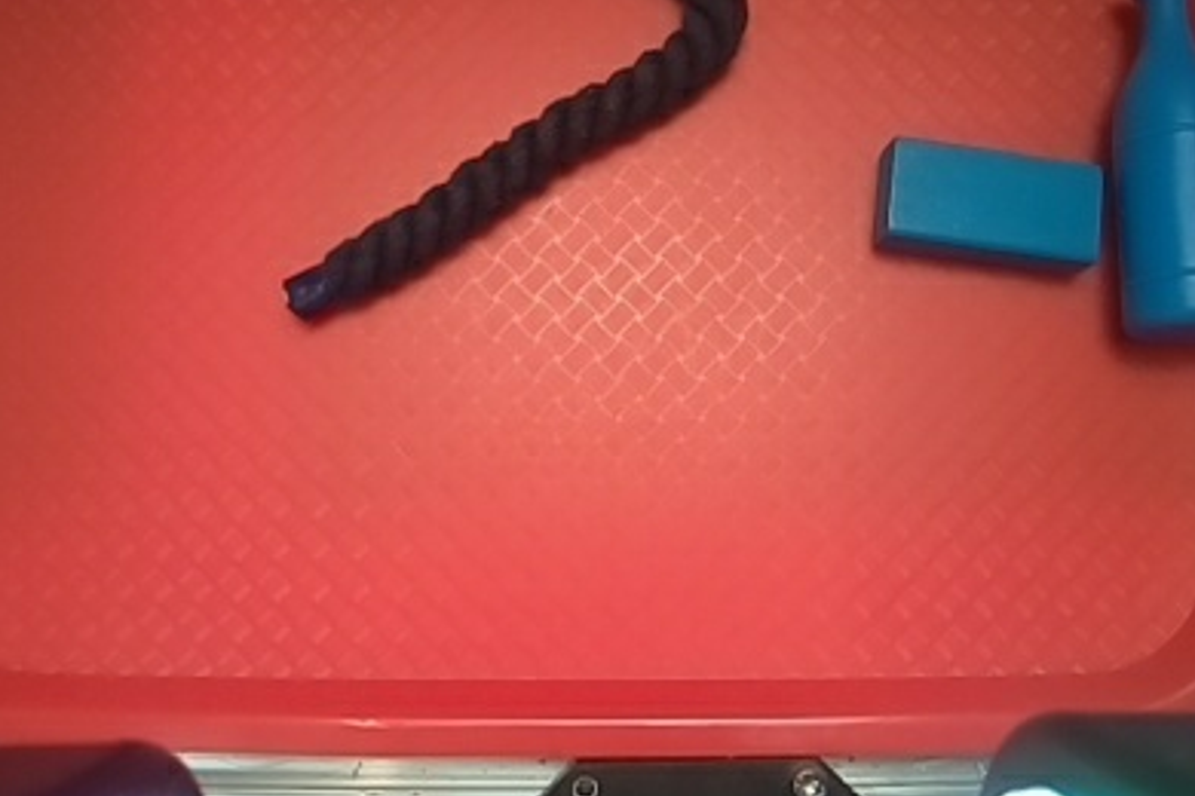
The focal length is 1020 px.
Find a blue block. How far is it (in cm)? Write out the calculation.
Pixel: (985, 203)
Edges: (879, 192), (1102, 215)
Size in pixels = √((1102 - 879)² + (215 - 192)²) = 224 px
Actual size ≈ 6.4 cm
Distance from the camera = focal length · actual size / size in pixels = 1020 · 6.4 / 224 = 29.1 cm
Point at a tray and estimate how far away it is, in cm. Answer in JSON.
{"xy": [546, 613], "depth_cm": 28.5}
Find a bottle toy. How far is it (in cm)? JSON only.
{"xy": [1175, 191], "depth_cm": 26.8}
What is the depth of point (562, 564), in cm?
28.6
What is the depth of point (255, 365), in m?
0.293
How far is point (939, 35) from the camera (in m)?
0.300
